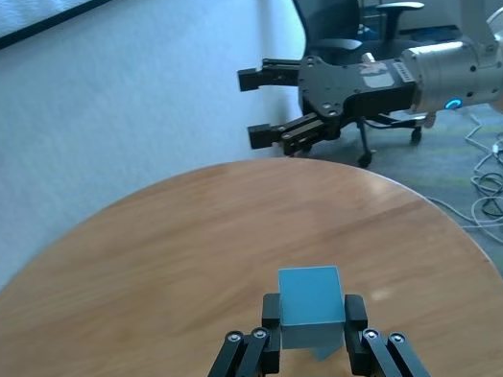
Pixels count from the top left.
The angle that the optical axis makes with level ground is 35°.
